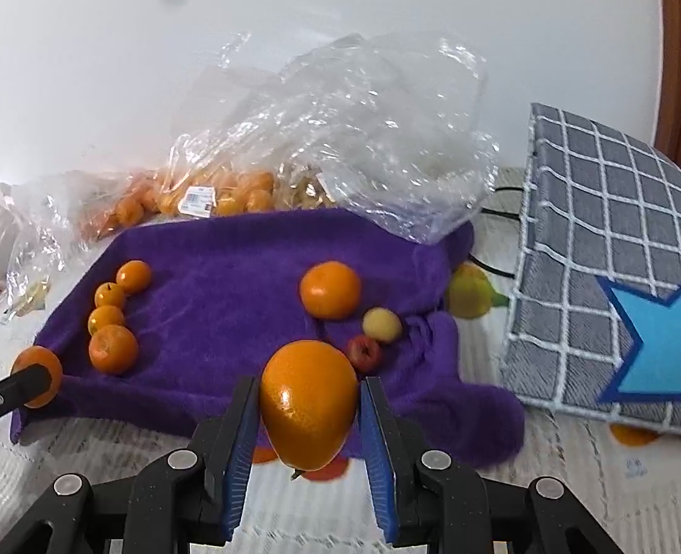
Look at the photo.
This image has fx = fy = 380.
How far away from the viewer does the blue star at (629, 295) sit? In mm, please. 228 millimeters
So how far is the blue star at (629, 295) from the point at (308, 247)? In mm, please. 278 millimeters
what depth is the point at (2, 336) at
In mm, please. 316 millimeters
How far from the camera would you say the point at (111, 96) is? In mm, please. 451 millimeters
